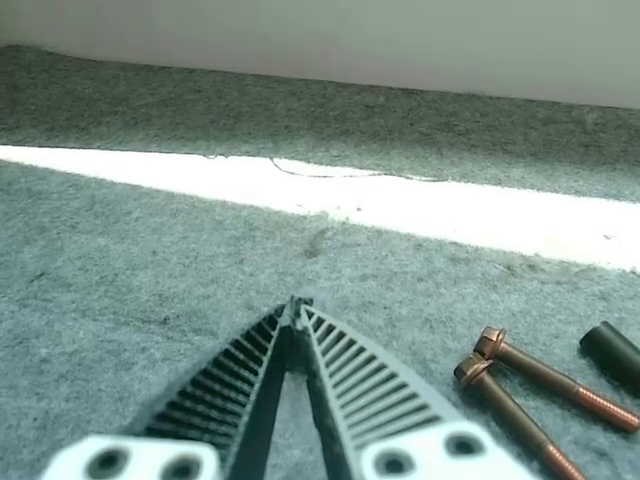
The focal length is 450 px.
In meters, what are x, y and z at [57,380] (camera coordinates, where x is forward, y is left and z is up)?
(0.222, 0.129, -0.069)

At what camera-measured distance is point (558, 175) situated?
1.095ft

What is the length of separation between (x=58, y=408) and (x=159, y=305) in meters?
0.067

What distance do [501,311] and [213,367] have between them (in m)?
0.193

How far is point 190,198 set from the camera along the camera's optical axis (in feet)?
1.044

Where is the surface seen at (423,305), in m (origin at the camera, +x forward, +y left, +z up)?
(0.251, -0.058, -0.037)

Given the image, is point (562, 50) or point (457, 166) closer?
point (457, 166)

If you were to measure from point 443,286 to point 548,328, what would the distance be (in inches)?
2.27

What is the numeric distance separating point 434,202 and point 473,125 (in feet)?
0.362

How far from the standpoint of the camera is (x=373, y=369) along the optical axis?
99 millimetres

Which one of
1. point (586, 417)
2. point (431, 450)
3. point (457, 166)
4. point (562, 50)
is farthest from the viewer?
point (562, 50)

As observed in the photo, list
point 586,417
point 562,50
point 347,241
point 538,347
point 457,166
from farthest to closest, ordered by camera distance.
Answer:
point 562,50
point 457,166
point 347,241
point 538,347
point 586,417

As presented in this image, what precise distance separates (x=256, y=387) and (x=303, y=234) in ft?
0.650

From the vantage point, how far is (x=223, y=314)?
0.248 metres

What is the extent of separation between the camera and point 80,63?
472 mm

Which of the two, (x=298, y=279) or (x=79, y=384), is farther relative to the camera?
(x=298, y=279)

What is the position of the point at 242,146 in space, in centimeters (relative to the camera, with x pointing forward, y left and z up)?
(36.2, 6.2, 7.5)

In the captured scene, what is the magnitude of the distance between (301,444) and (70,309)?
5.89 inches

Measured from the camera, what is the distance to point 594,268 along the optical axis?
270 millimetres

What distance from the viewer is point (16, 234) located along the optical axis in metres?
0.294

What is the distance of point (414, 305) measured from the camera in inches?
9.90

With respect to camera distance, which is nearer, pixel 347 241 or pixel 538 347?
pixel 538 347

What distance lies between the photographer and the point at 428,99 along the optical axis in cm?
41.3
